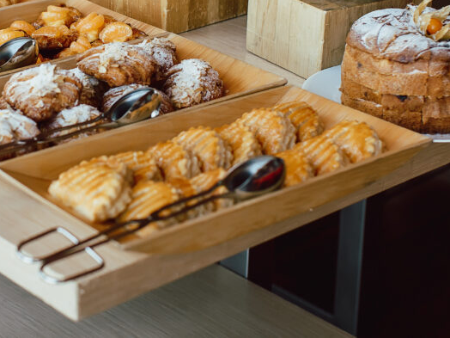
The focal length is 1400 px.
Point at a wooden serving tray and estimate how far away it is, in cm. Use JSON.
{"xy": [230, 217], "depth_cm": 131.3}
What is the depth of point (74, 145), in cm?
141.3
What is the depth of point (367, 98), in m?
1.557
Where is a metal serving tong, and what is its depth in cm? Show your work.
Position in the image: (236, 185)
Endpoints: (26, 261), (282, 166)
Span in the image = √((282 − 26)² + (261 − 166)²) = 273 px
Real span ≈ 26.0 cm
Distance from the camera = focal length × real span / span in the image = 1400 × 26.0 / 273 = 133.3 cm
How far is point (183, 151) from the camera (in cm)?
141.1
